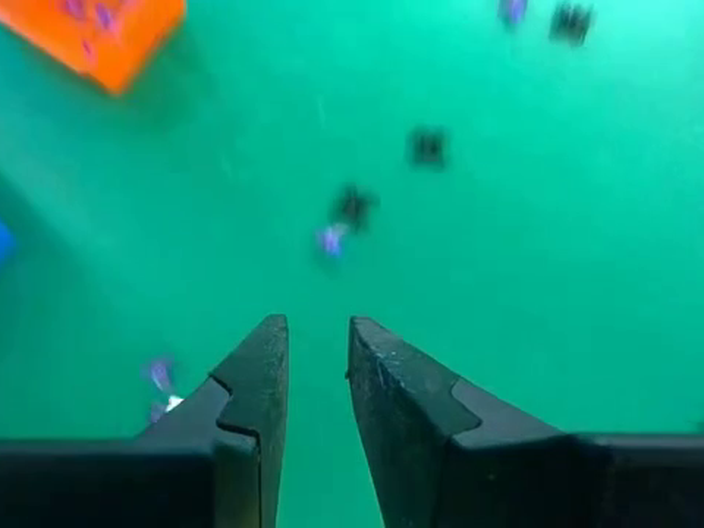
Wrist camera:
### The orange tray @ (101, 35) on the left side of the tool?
yes

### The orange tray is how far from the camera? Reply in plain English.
From the viewpoint of this photo, the orange tray is 31 centimeters away.

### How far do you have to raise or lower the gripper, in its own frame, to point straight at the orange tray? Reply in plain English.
The tool-frame vertical offset from the gripper line to the orange tray comes out to 9 centimeters up.

